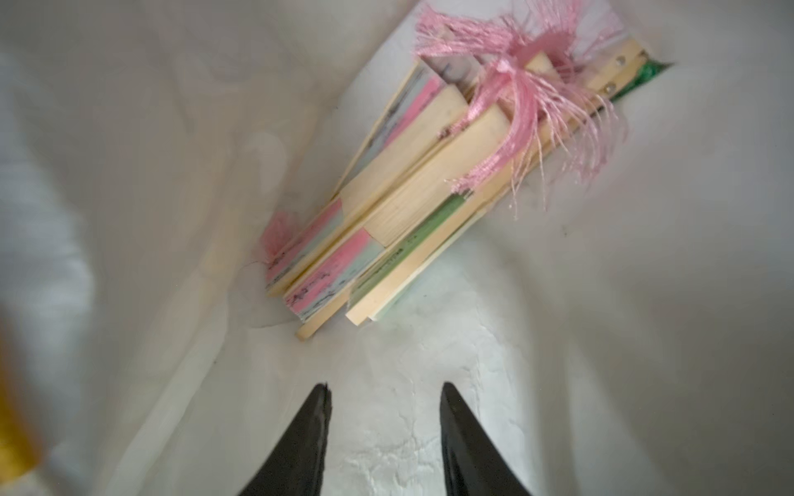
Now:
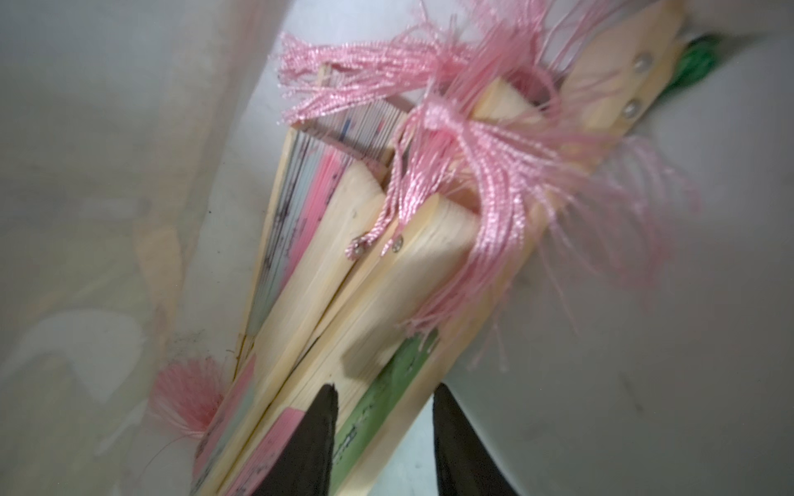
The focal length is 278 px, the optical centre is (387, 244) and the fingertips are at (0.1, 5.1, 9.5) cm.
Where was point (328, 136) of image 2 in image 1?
[434, 70]
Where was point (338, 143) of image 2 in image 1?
[439, 75]
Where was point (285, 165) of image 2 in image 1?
[407, 79]
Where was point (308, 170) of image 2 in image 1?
[417, 86]
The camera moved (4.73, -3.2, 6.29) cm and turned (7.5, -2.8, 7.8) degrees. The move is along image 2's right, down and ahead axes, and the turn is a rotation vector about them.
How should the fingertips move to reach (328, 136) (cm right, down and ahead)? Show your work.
Same point in image 1: (434, 70)
Lens distortion: small
With the camera's turn undone = (434, 70) rotated by (-7.5, 2.8, -7.8) degrees = (424, 111)
Disparity in x = 424 - 328 = 96 px
Pixels from centre = 424 - 387 = 37 px
Depth = (focal length × move right - pixels from centre × move ahead) / disparity = (278 × 4.73 - 37 × 6.29) / 96 = (1314.94 - 232.73) / 96 = 1082.21 / 96 = 11.3 cm
Right of the camera ≈ -2.3 cm
Down from the camera ≈ -4.1 cm
Offset = (right, down, depth) - fingertips = (-2.3, -4.1, 11.3) - (0.1, 5.1, 9.5) = (-2.4, -9.2, 1.8) cm
Between the fingers? no
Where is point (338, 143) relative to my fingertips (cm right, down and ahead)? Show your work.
Same point in image 1: (439, 75)
Lens distortion: small
With the camera's turn undone = (439, 75) rotated by (-7.5, 2.8, -7.8) degrees = (429, 114)
Disparity in x = 429 - 338 = 91 px
Pixels from centre = 429 - 387 = 42 px
Depth = (focal length × move right - pixels from centre × move ahead) / disparity = (278 × 4.73 - 42 × 6.29) / 91 = (1314.94 - 264.18) / 91 = 1050.76 / 91 = 11.5 cm
Right of the camera ≈ -2.0 cm
Down from the camera ≈ -3.9 cm
Offset = (right, down, depth) - fingertips = (-2.0, -3.9, 11.5) - (0.1, 5.1, 9.5) = (-2.1, -9.0, 2.0) cm
Between the fingers? no
